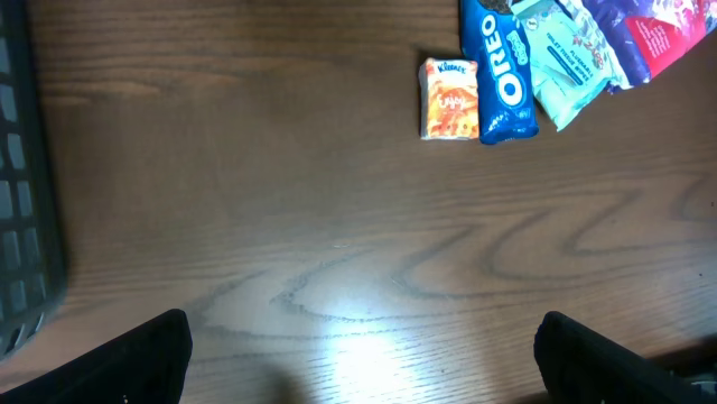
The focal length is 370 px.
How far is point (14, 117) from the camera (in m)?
0.275
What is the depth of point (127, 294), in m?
0.336
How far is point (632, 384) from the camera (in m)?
0.063
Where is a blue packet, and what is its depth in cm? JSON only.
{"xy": [494, 40], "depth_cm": 33.9}
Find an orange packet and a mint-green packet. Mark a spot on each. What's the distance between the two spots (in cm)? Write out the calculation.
Orange packet: at (446, 76), depth ≈ 33.3 cm
Mint-green packet: at (574, 60), depth ≈ 34.6 cm
Offset in the image plane ≈ 12.8 cm
Depth offset = 34.6 - 33.3 = 1.3 cm
Straight-line distance = √(offset in the image plane² + depth offset²) = √(12.8² + 1.3²) = 12.9 cm
